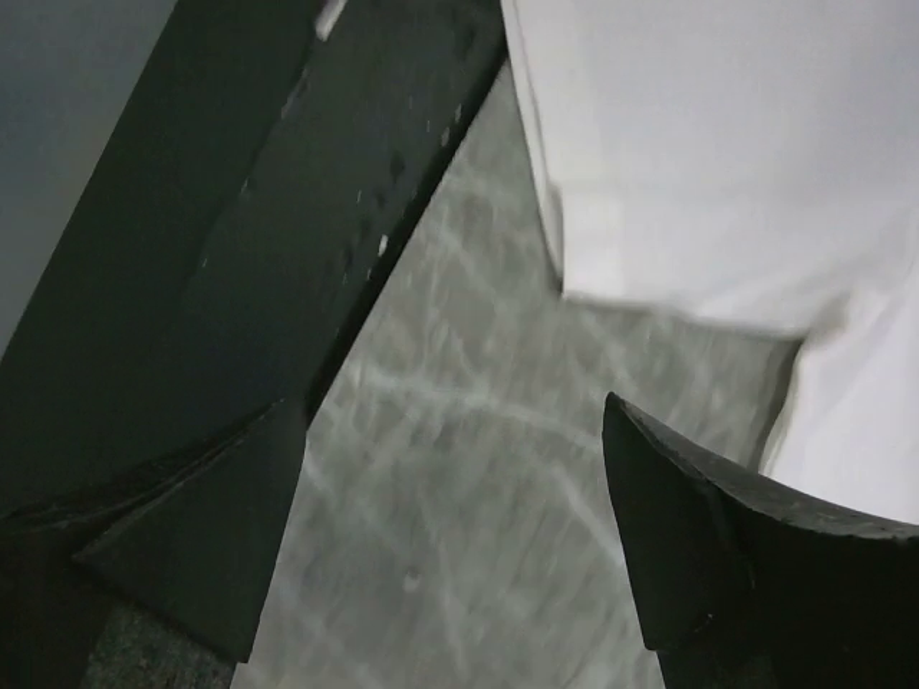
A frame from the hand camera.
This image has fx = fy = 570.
<question>What's the fingertip-to-target distance if the target is the white cloth seen at (722, 144) (cm)?</question>
<answer>17.8</answer>
